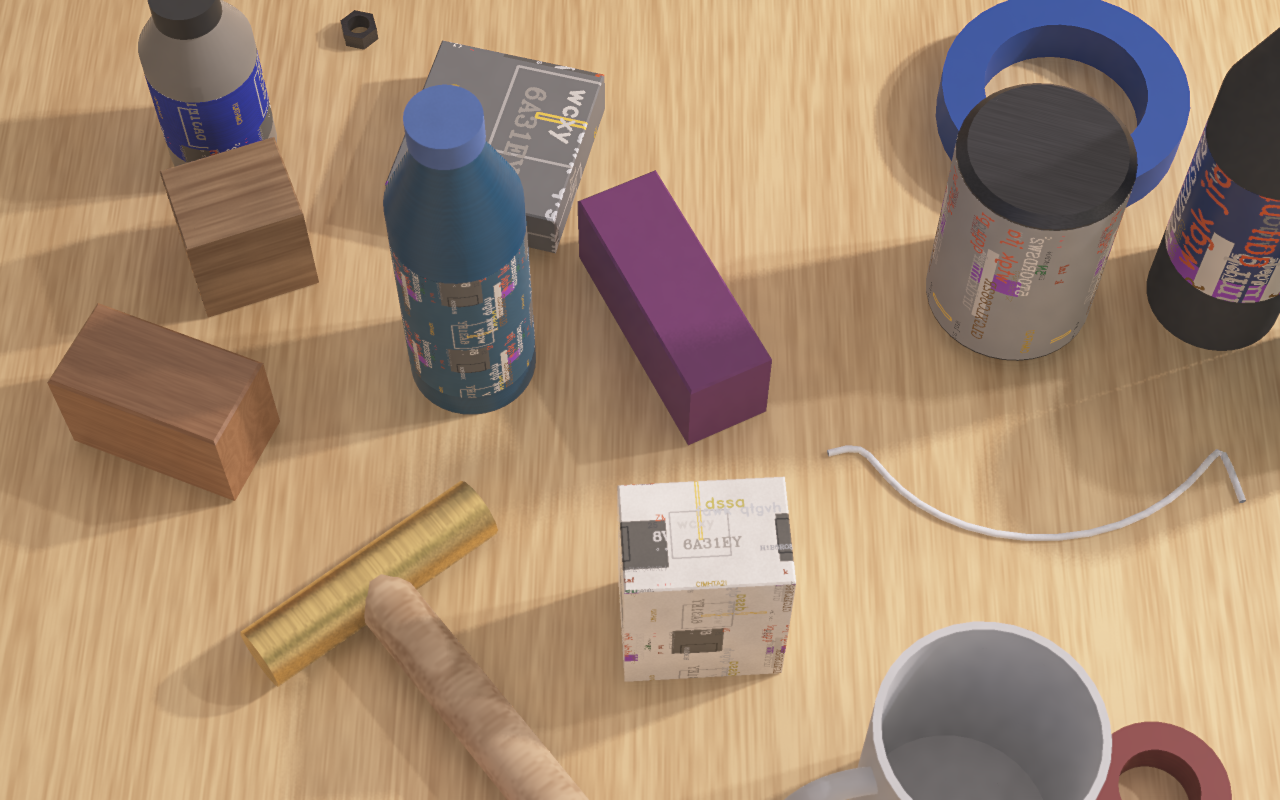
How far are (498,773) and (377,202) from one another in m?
0.293

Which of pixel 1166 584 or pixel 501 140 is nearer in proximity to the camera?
pixel 1166 584

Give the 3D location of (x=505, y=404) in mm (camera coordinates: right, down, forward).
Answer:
(-59, 2, 927)

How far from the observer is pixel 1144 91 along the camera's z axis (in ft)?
3.254

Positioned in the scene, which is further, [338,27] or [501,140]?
[338,27]

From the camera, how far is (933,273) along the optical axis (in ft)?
3.062

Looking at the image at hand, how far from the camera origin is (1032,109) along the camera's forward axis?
0.873 metres

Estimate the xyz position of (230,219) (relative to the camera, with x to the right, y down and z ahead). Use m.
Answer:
(-0.176, -0.077, 0.909)

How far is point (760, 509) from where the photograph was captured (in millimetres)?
805

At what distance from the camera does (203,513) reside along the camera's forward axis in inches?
35.48

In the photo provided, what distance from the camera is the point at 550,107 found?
97.6cm

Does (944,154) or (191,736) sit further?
(944,154)

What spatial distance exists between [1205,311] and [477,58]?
35.0 centimetres

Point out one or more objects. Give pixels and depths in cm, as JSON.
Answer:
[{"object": "nut", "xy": [357, 22], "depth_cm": 103.0}, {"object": "block", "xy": [165, 401], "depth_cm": 86.9}]

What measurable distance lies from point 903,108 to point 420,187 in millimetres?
299

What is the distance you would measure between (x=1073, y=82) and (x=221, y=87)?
0.402 m

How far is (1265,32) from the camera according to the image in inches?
40.73

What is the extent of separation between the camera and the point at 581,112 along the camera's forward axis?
975 mm
